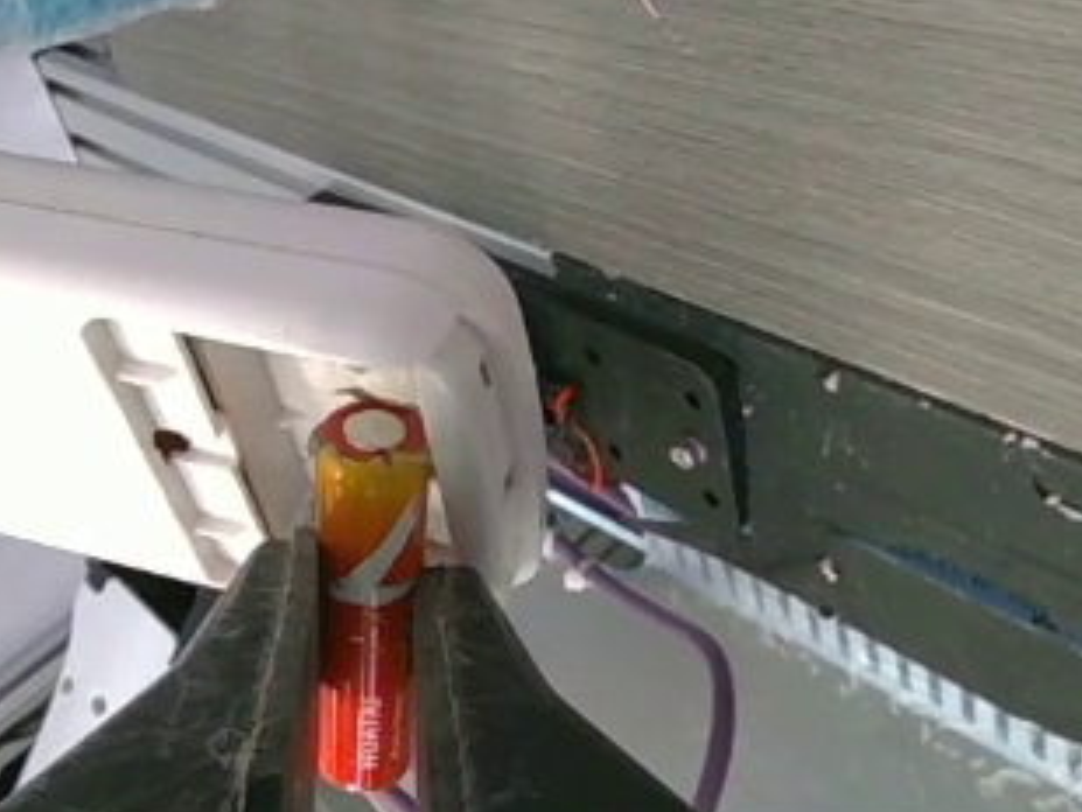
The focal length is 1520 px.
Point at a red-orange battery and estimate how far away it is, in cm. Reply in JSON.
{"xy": [365, 446], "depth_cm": 13.2}
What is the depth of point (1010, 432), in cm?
36.1
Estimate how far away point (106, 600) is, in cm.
46.3
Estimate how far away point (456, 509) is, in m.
0.136
